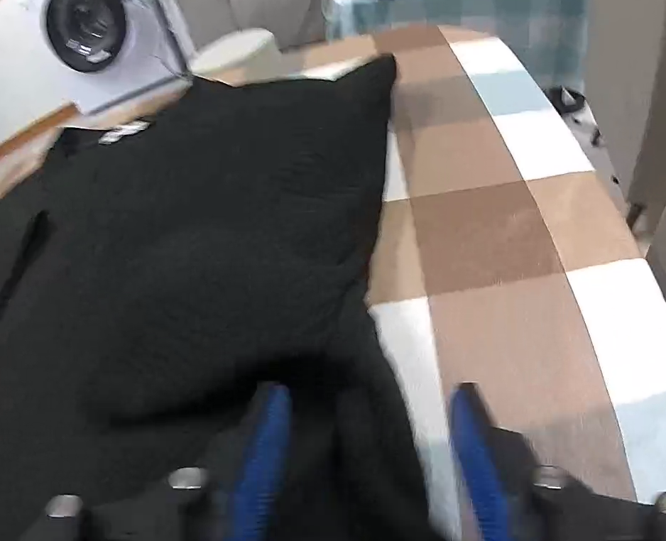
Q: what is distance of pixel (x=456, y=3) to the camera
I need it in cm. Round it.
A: 81 cm
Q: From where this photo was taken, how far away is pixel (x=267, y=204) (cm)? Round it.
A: 24 cm
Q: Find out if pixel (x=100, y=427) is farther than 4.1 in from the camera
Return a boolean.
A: true
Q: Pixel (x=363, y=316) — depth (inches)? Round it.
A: 7 in
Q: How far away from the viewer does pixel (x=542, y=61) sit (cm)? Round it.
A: 90 cm
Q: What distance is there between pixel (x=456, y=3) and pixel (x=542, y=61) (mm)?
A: 268 mm
